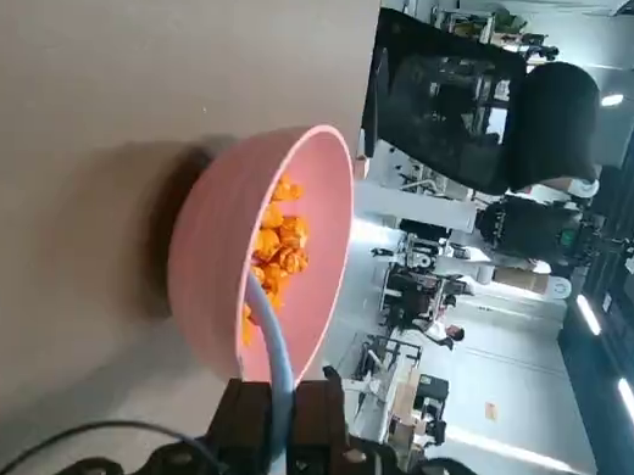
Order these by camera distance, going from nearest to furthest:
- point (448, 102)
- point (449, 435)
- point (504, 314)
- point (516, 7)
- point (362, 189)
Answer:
point (448, 102) → point (362, 189) → point (449, 435) → point (516, 7) → point (504, 314)

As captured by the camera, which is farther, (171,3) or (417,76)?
(417,76)

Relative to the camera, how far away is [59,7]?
138 millimetres

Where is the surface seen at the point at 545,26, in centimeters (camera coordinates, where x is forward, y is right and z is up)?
(721.8, 346.3, 320.4)

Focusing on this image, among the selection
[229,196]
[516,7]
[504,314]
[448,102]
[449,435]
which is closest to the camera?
[229,196]

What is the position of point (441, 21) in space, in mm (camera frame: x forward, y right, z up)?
(6344, 1660, 2876)

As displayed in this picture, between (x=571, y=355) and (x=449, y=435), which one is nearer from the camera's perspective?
(x=449, y=435)

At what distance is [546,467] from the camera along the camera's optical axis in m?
5.749

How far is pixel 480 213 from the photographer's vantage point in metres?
2.031

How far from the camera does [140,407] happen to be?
220 mm

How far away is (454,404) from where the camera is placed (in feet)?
21.643

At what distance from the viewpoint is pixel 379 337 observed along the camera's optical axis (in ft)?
22.345

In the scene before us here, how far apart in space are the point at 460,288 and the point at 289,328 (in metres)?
8.043

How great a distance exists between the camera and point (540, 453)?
233.91 inches

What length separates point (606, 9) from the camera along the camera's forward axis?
6.900m

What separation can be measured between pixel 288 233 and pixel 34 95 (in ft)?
0.519

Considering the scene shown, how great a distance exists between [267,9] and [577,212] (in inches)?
74.48

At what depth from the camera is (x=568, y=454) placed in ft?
19.526

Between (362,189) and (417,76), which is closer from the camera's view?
(417,76)

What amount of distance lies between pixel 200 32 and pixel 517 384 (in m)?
7.831

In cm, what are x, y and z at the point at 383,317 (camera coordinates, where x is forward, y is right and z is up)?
(714.8, 100.8, -121.9)

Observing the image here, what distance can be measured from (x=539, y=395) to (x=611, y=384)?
0.977 m

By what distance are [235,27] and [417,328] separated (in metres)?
7.262
